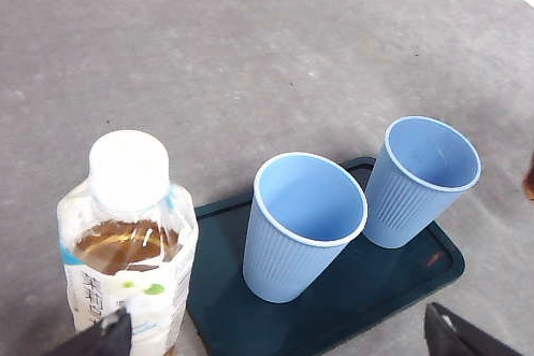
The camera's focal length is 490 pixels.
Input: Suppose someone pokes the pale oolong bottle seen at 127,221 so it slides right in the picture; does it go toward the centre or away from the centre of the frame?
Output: Toward the centre.
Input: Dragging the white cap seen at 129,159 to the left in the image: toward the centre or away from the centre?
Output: Away from the centre.
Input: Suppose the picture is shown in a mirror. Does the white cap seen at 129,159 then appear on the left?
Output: No.
